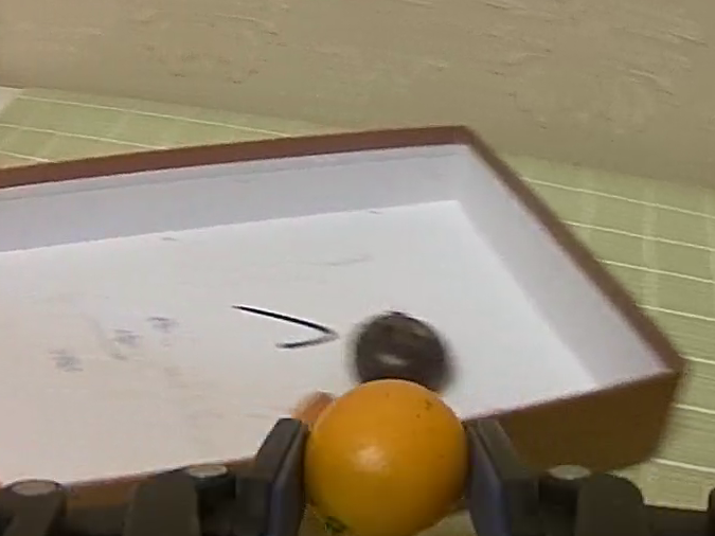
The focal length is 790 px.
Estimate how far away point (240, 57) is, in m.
0.538
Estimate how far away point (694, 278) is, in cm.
39.2
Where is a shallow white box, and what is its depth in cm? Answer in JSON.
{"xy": [83, 319], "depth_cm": 33.3}
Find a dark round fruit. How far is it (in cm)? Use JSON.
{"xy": [389, 347], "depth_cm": 30.0}
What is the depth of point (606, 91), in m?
0.487
